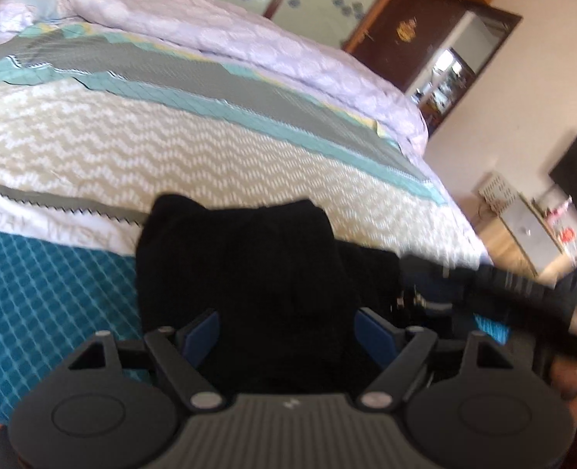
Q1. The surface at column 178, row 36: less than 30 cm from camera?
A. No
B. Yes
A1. A.

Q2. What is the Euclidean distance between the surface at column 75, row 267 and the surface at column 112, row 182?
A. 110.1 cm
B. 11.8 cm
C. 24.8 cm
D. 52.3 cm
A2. B.

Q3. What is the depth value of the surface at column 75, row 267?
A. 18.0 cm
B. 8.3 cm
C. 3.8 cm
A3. A.

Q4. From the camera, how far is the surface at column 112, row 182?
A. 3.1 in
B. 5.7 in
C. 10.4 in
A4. C.

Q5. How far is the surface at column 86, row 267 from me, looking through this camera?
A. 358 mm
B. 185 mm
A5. B.

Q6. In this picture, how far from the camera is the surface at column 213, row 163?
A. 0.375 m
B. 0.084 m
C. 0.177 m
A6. A.

